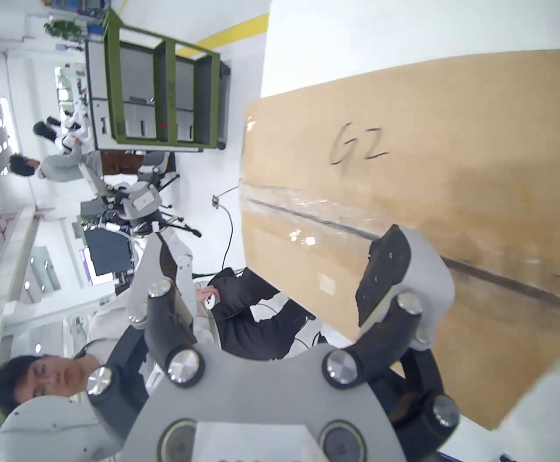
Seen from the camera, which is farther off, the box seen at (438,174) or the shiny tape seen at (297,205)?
shiny tape
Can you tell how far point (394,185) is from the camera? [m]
0.147
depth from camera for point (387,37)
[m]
0.250
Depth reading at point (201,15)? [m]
1.659
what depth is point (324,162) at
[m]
0.188
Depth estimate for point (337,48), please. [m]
0.304
